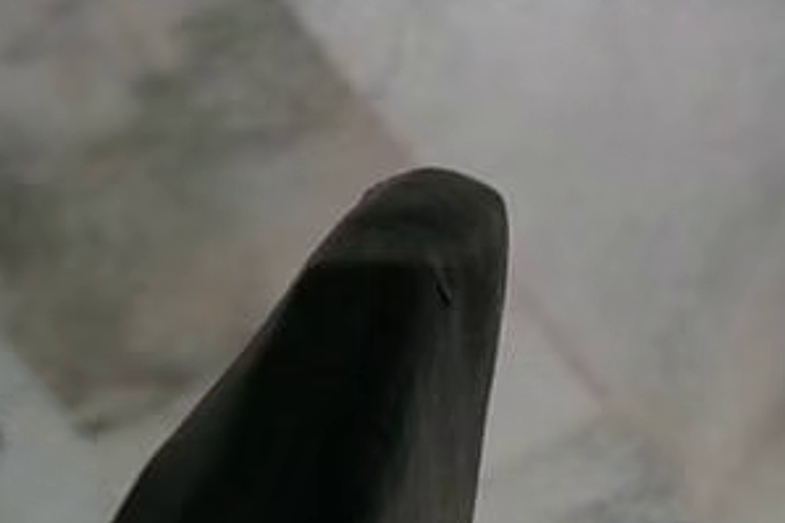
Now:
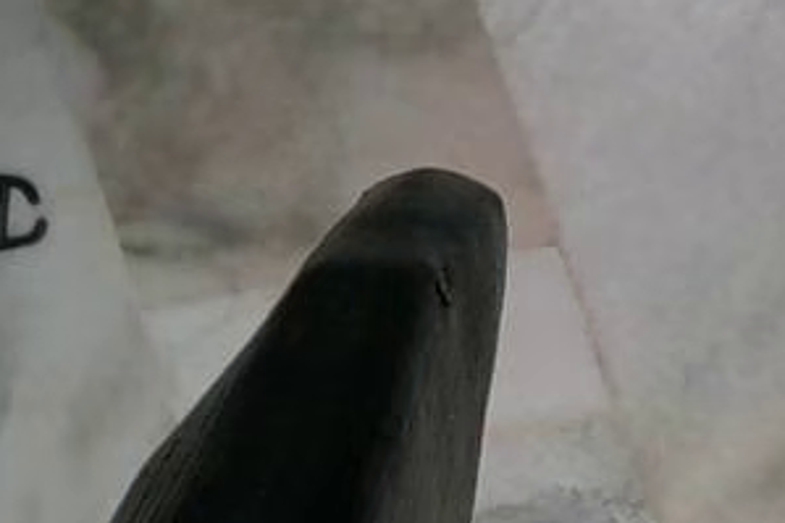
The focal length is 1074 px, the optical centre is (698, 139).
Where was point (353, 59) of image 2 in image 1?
[237, 164]
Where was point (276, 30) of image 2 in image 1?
[154, 163]
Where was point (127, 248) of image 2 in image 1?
[83, 429]
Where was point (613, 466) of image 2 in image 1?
[625, 463]
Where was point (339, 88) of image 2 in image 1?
[234, 197]
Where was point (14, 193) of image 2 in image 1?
out of view
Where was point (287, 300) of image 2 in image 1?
on the gripper
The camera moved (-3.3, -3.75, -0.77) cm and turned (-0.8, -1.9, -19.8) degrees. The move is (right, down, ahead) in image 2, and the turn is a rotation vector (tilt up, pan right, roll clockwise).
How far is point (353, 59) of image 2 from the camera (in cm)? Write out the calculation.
Same point in image 1: (237, 164)
Lens distortion: small
Corrected for the turn = (237, 164) rotated by (0.8, 1.9, 19.8) degrees = (299, -1)
Disparity in y = -1 - 59 = -60 px
Pixels from centre = -1 - 139 = -140 px
Depth = (focal length × move down - pixels from centre × move ahead) / disparity = (1074 × (-3.75) - (-140) × (-0.77)) / (-60) = (-4027.5 - 107.8) / (-60) = -4135.3 / (-60) = 68.9 cm
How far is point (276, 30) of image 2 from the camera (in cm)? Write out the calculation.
Same point in image 1: (154, 163)
Lens distortion: small
Corrected for the turn = (154, 163) rotated by (0.8, 1.9, 19.8) degrees = (223, -29)
Disparity in y = -29 - 30 = -59 px
Pixels from centre = -29 - 139 = -168 px
Depth = (focal length × move down - pixels from centre × move ahead) / disparity = (1074 × (-3.75) - (-168) × (-0.77)) / (-59) = (-4027.5 - 129.36) / (-59) = -4156.86 / (-59) = 70.5 cm
